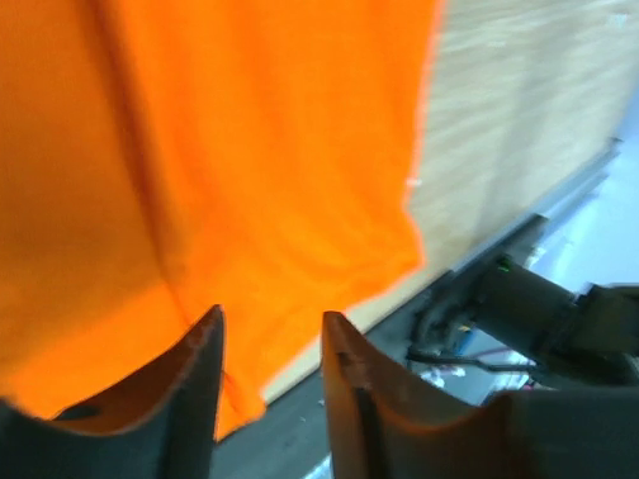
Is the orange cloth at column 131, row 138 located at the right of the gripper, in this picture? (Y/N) N.
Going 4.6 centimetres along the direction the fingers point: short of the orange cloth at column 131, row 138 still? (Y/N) N.
